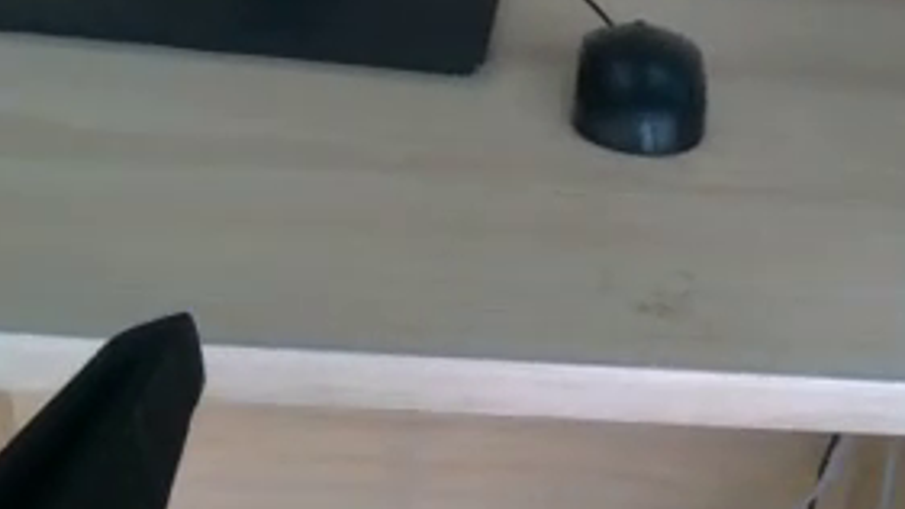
Would taping a card over the left half of the image leave the black mouse mostly uncovered?
A) no
B) yes
=> B
If the black mouse were pushed a little toward the left edge of the frame, would it get farther from the centre?
A) yes
B) no
=> B
